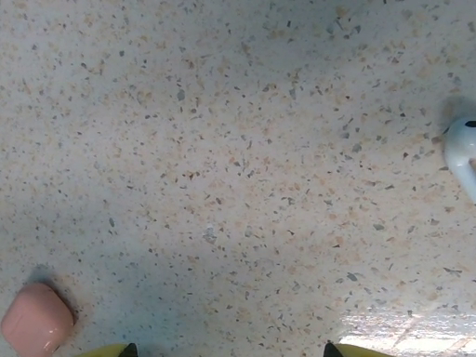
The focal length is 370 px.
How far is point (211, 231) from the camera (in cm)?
19.0
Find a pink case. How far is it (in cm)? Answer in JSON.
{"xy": [38, 321], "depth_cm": 23.5}
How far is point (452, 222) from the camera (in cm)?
14.5
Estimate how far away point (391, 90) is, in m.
0.141
